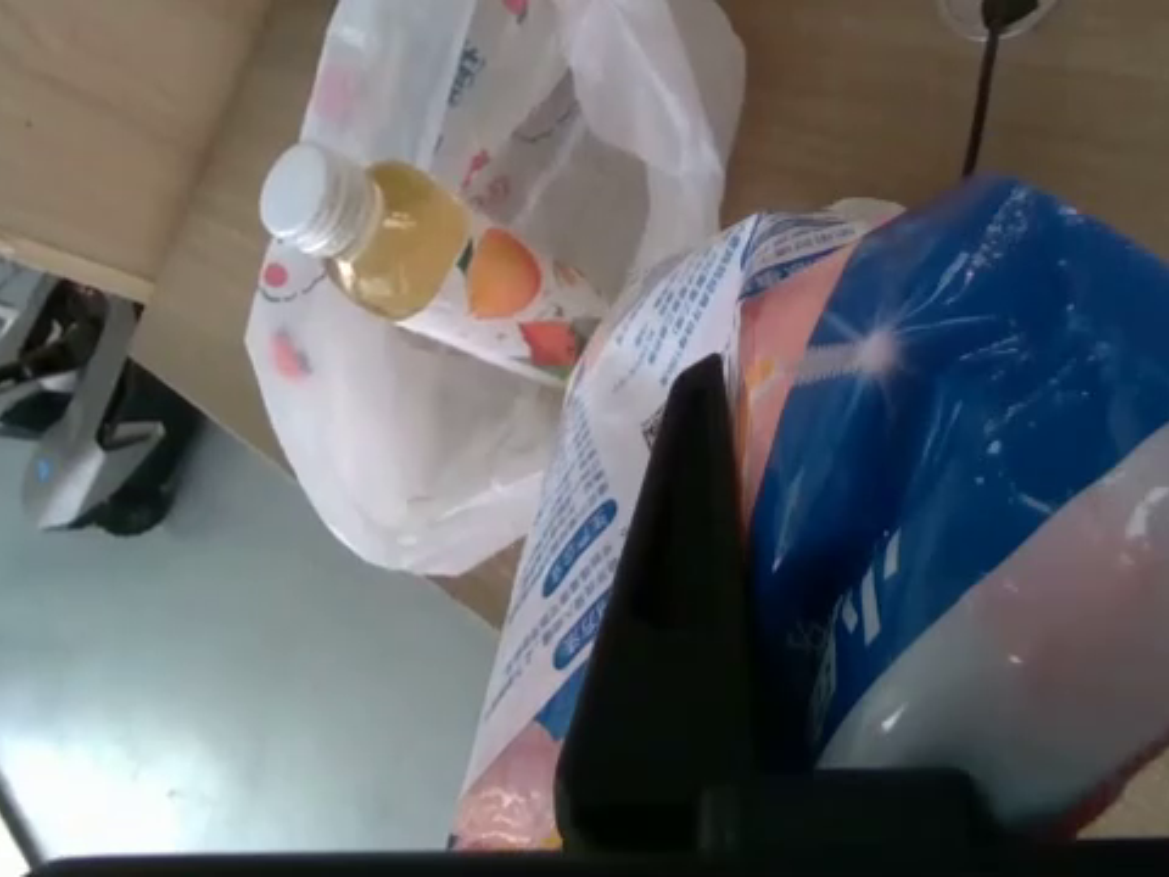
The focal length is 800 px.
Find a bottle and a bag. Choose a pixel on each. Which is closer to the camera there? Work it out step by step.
Bottle: pixel (424, 264), depth ≈ 32.2 cm
Bag: pixel (558, 105), depth ≈ 44.7 cm
Compare the depths: 32.2 < 44.7
Answer: bottle
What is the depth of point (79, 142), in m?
0.60
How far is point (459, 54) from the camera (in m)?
0.38
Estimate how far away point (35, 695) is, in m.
1.90
